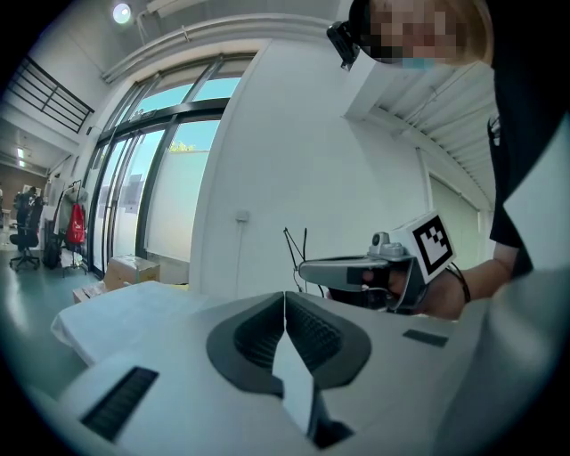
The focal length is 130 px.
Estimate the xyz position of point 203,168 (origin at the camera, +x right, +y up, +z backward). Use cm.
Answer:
(-89.7, 64.8, -128.1)

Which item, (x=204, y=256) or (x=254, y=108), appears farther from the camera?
(x=254, y=108)

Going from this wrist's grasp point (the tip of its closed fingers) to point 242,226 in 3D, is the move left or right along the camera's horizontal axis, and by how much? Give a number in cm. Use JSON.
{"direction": "left", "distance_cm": 31.6}

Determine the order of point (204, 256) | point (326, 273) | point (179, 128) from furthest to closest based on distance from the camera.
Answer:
point (179, 128) > point (204, 256) > point (326, 273)

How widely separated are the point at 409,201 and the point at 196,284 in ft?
6.794

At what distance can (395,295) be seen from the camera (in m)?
0.125

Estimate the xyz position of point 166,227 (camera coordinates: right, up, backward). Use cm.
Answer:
(-133.8, -0.1, -122.5)

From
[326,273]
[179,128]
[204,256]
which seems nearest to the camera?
[326,273]

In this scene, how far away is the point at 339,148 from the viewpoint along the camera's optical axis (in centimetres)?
104.9

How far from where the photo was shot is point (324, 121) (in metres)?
1.063

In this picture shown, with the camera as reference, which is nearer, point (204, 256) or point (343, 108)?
point (204, 256)

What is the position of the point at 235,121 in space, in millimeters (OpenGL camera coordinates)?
(-455, 977, -1009)

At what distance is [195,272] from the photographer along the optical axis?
883 mm

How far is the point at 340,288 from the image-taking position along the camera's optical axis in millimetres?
146

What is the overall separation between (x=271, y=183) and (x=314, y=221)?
43.8 centimetres

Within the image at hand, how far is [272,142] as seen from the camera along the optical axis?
39.83 inches

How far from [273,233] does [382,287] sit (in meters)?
0.851

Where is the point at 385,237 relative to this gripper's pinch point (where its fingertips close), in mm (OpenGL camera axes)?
(139, 39, -61)

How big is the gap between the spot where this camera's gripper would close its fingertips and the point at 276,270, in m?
0.875

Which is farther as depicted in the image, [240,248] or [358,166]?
[358,166]

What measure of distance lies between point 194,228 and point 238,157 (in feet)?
2.158

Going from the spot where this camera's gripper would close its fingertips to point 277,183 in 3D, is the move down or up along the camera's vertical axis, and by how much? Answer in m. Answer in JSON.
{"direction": "up", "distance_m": 0.391}

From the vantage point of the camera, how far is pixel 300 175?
1.005 m

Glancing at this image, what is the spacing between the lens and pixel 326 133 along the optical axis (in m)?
1.052

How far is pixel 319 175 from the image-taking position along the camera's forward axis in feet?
3.333

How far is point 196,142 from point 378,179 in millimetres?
2061

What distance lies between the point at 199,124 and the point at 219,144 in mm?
951
